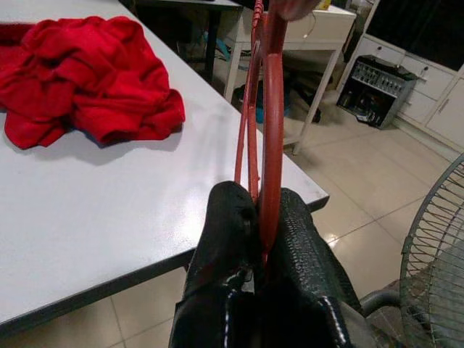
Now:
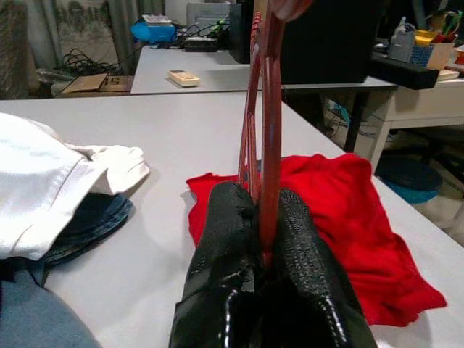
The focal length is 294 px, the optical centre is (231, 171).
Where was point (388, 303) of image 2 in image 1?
[145, 122]
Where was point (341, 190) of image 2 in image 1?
[113, 42]
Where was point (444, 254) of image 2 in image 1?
[214, 107]
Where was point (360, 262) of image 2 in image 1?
[122, 93]
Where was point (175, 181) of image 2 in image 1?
out of view
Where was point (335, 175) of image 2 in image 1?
[109, 32]
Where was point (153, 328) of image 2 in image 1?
out of view
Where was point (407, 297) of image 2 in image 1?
[157, 117]
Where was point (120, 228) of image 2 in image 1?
out of view
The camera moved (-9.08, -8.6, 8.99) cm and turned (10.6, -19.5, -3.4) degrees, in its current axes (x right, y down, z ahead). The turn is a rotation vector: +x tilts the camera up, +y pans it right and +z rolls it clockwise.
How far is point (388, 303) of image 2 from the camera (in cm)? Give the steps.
Match in image 1: (145, 122)
Lens distortion: small
Without the rotation = (145, 122) rotated by (-10.6, 19.5, 3.4) degrees = (249, 176)
Parallax in x = 249 − 388 = -139 px
Pixels from centre = 249 − 231 = 18 px
Depth = (focal length × move right − pixels from centre × move ahead) ÷ parallax = (294 × (-9.08) − 18 × 8.99) ÷ (-139) = (-2669.52 − 161.82) ÷ (-139) = -2831.34 ÷ (-139) = 20.4 cm
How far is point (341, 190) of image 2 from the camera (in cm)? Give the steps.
Match in image 1: (113, 42)
Lens distortion: small
Without the rotation = (113, 42) rotated by (-10.6, 19.5, 3.4) degrees = (228, 106)
Parallax in x = 228 − 341 = -113 px
Pixels from centre = 228 − 231 = -3 px
Depth = (focal length × move right − pixels from centre × move ahead) ÷ parallax = (294 × (-9.08) − (-3) × 8.99) ÷ (-113) = (-2669.52 − (-26.97)) ÷ (-113) = -2642.55 ÷ (-113) = 23.4 cm
